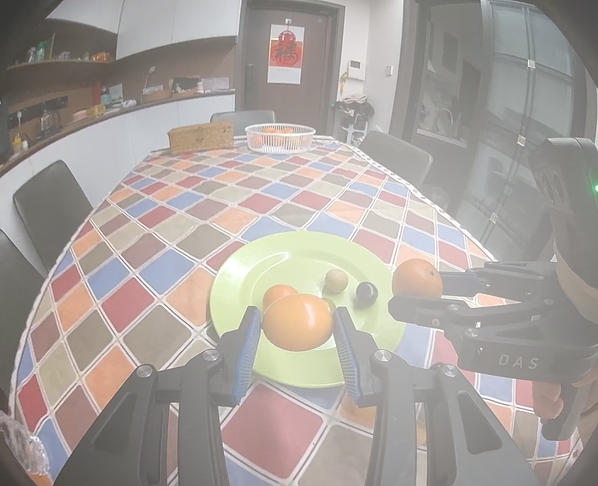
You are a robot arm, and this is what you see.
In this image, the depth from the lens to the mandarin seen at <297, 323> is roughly 4 inches.
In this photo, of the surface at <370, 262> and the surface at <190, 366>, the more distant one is the surface at <370, 262>.
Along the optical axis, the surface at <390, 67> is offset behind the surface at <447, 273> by 47 inches.
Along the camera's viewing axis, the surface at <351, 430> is 6 inches out.
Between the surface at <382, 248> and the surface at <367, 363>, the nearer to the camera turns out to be the surface at <367, 363>.
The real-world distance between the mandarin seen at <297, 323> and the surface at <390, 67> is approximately 87 inches.
